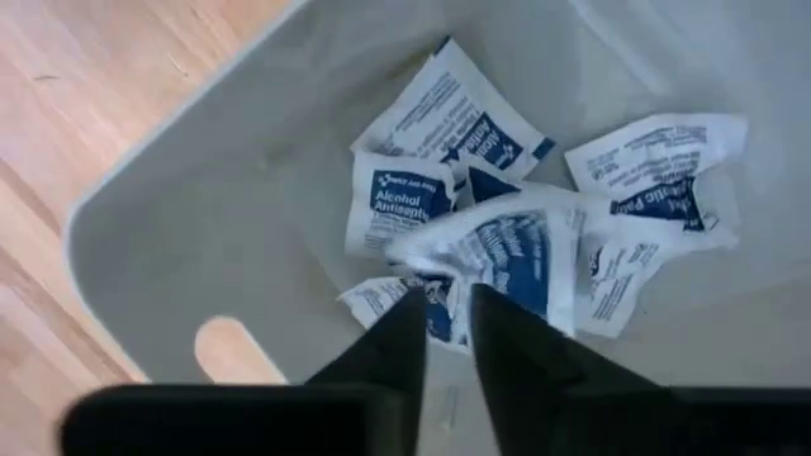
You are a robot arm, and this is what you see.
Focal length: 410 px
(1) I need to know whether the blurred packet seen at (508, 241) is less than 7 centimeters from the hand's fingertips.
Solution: Yes
